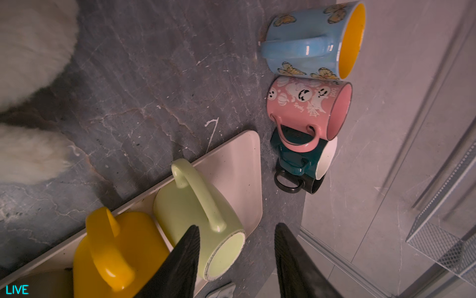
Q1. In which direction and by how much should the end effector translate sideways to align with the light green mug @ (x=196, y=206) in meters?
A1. 0.044 m left

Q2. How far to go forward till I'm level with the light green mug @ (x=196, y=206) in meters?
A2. Around 0.071 m

